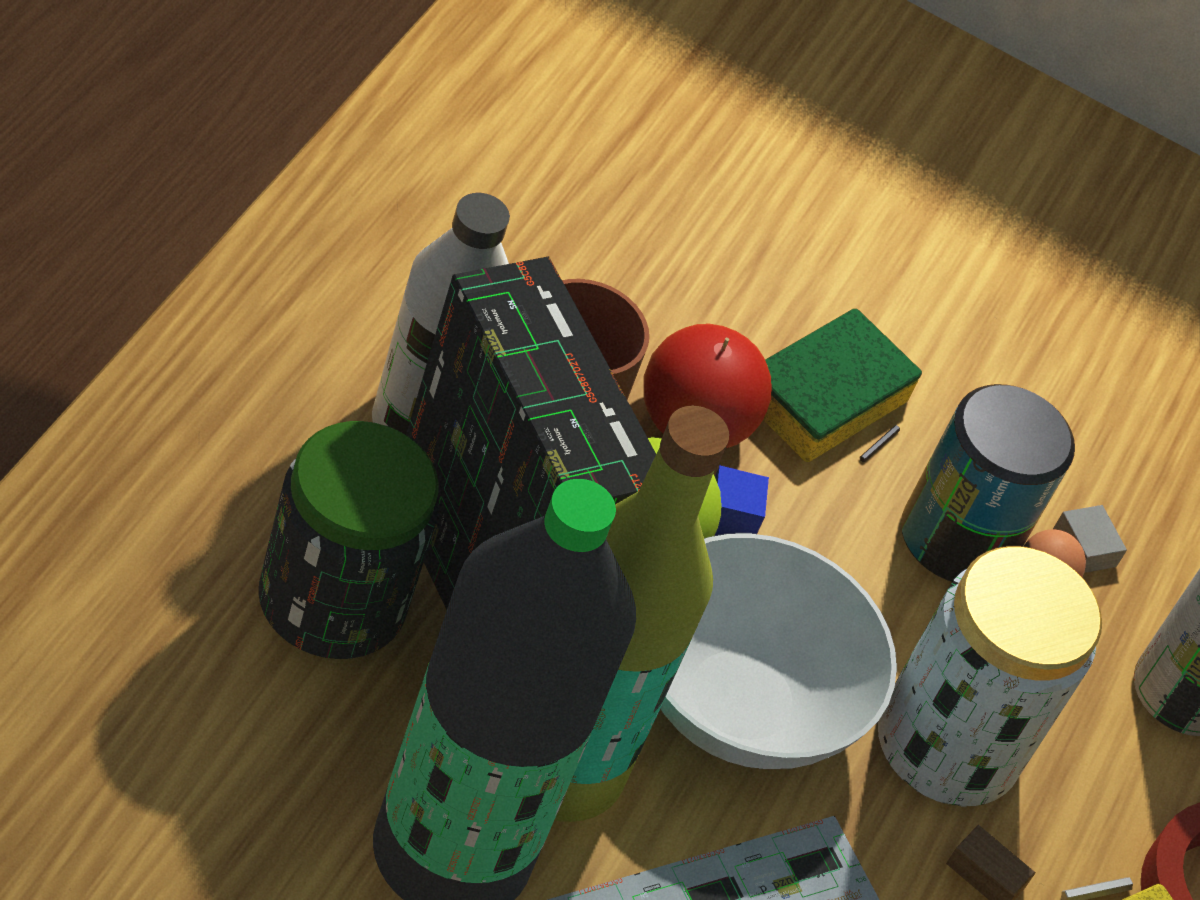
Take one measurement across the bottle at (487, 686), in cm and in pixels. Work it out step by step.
True size ~ 8.6 cm
Opposite edges: (428, 666), (594, 724)
Size in pixels = sqrt((594 - 428)**2 + (724 - 666)**2) = 176 px
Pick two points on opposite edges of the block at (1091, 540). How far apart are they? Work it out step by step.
True size ~ 4.0 cm
Opposite edges: (1074, 510), (1106, 568)
Size in pixels = sqrt((1106 - 1074)**2 + (568 - 510)**2) = 66 px
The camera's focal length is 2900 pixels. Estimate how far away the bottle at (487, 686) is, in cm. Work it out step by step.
Depth = focal length * true size / size in pixels = 2900 * 8.6 / 176 = 141.7 cm
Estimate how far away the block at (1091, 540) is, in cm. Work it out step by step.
Depth = focal length * true size / size in pixels = 2900 * 4.0 / 66 = 175.8 cm
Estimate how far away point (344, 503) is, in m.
1.535
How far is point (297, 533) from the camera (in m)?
1.543
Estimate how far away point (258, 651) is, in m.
1.607
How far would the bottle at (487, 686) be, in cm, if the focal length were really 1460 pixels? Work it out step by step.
Depth = focal length * true size / size in pixels = 1460 * 8.6 / 176 = 71.3 cm
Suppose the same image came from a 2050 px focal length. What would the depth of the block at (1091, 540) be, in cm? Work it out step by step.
Depth = focal length * true size / size in pixels = 2050 * 4.0 / 66 = 124.2 cm
